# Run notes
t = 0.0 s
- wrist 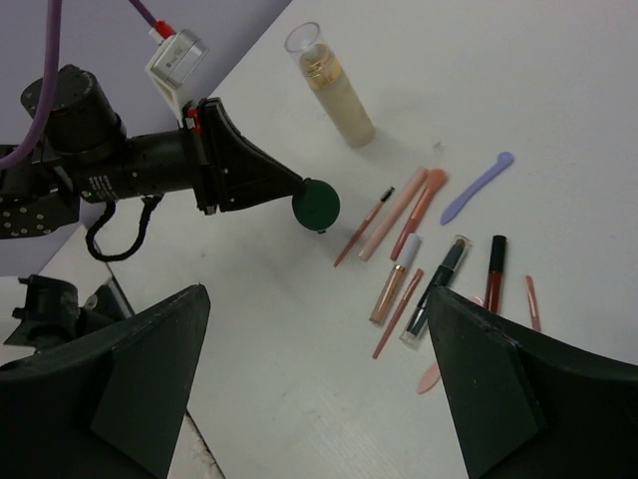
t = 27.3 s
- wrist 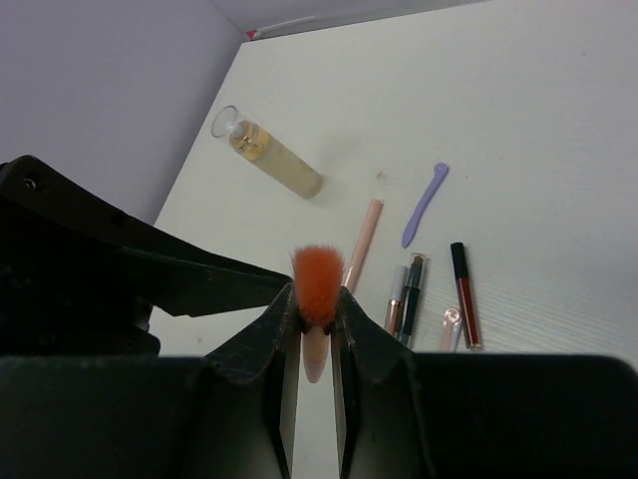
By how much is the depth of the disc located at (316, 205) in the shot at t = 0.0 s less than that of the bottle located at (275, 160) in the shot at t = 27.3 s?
7.7 cm
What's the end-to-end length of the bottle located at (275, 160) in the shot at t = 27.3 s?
Roughly 16.7 cm
